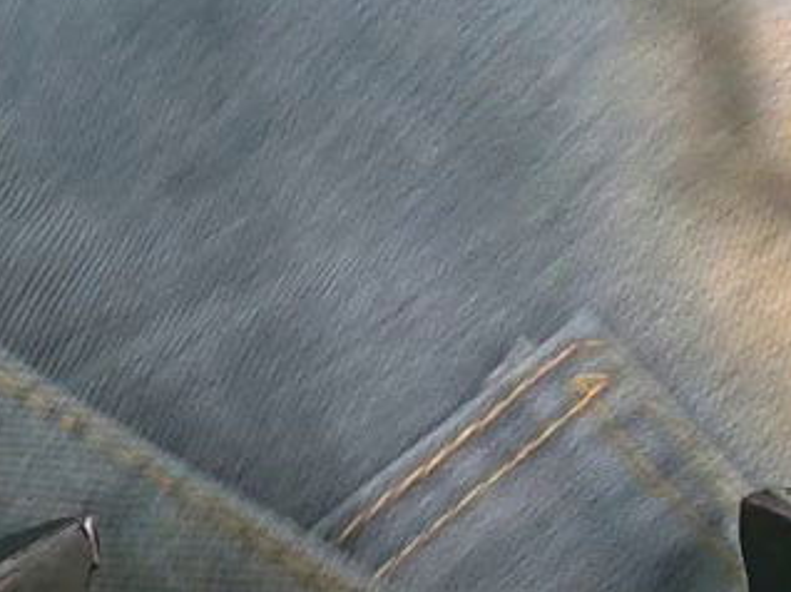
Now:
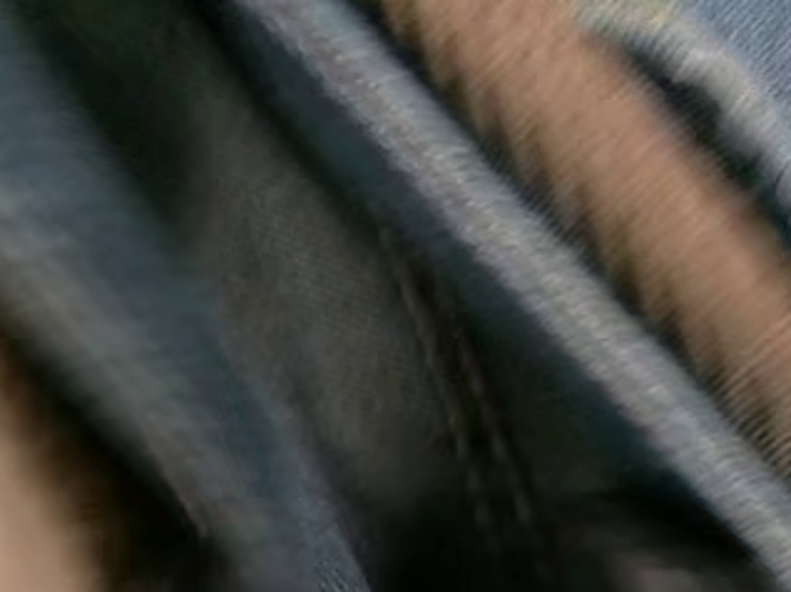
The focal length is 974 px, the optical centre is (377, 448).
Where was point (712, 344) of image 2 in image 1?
moved
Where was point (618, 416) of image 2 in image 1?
moved
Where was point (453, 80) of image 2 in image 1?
moved
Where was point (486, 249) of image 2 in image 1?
out of view
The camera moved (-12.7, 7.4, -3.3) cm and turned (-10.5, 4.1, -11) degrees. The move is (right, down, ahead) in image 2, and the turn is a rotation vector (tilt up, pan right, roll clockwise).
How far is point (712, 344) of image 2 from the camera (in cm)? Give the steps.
Same point in image 1: it moved, so can't triangulate
Depth by eye ≈ 7.6 cm
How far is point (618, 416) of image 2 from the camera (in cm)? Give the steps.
Same point in image 1: it moved, so can't triangulate
Depth by eye ≈ 7.8 cm
